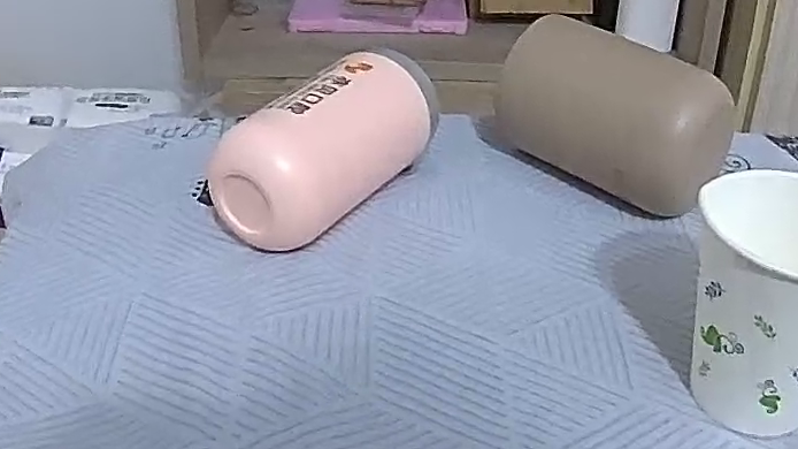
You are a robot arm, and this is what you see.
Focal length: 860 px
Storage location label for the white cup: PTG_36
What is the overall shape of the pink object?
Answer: Cylindrical with rounded edges.
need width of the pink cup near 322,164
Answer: 61 millimetres
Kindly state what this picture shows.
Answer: The picture shows two overturned containers and an upright white patterned cup on a cloth-covered surface.
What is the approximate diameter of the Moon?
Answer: The Moon is approximately 3,474 kilometres in diameter.
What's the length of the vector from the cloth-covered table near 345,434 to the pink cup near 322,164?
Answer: 123 millimetres
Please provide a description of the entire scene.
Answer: A pink container with printed characters and a taupe container lie on their sides on a surface covered with a pale blue-grey, line-patterned cloth. A white cup decorated with small green plant motifs stands upright at the right edge. Behind them are a wooden shelf-like structure and a flat pink object.
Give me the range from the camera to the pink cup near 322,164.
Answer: 359 millimetres
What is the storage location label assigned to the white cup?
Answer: The storage location label for the white cup is PTG_36.
